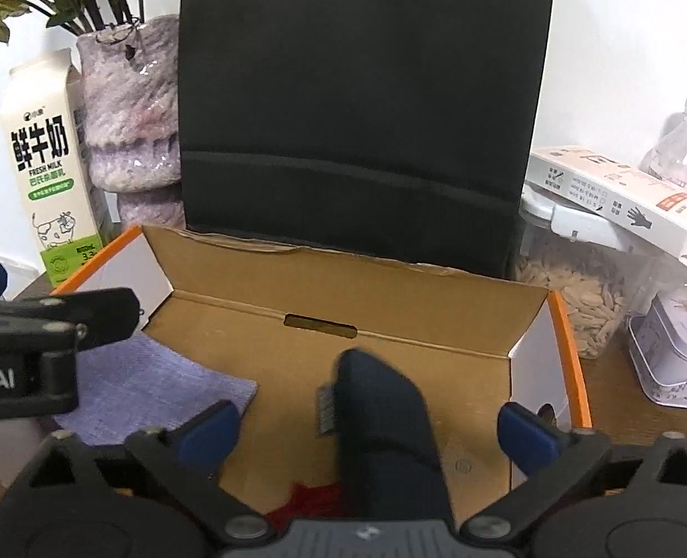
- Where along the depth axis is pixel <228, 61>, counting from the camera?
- 25.1 cm
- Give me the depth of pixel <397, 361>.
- 28.9 cm
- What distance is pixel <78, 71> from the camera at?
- 28.8 cm
